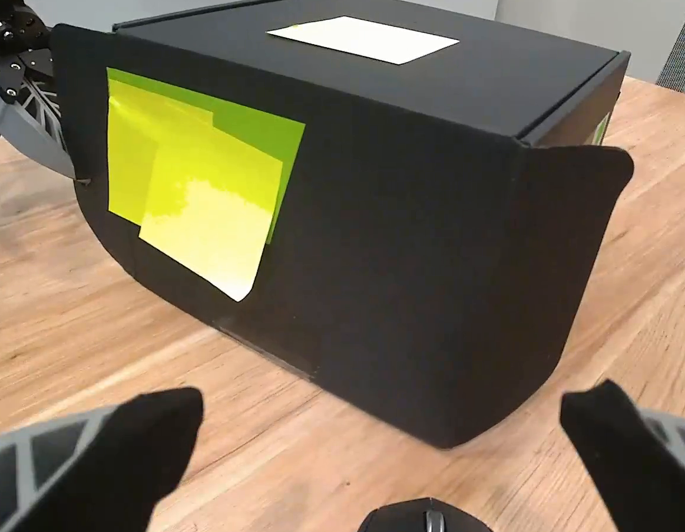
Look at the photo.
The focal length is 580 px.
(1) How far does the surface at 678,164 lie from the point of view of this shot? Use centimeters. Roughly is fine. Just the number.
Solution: 59
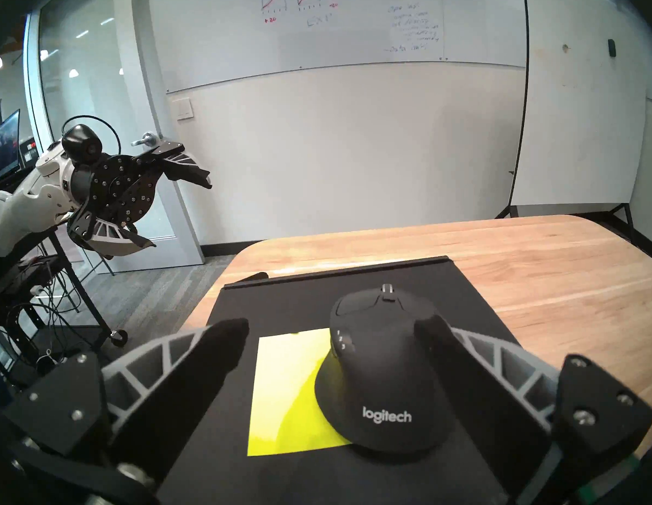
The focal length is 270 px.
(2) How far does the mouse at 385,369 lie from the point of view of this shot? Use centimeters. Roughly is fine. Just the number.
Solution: 11
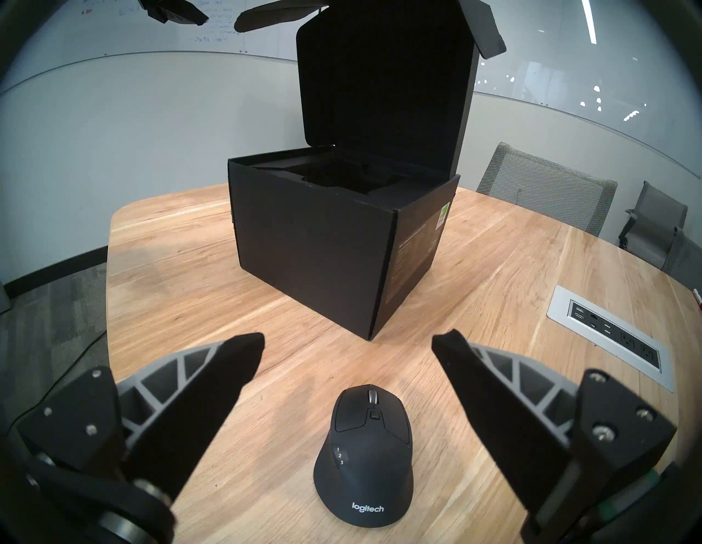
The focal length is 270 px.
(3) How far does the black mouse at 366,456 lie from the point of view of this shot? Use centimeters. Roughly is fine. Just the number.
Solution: 16
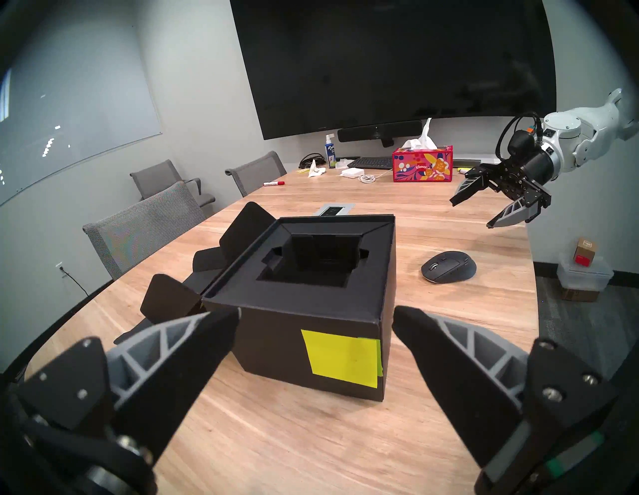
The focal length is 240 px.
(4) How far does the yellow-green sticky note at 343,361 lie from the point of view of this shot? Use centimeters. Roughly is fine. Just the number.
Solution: 25
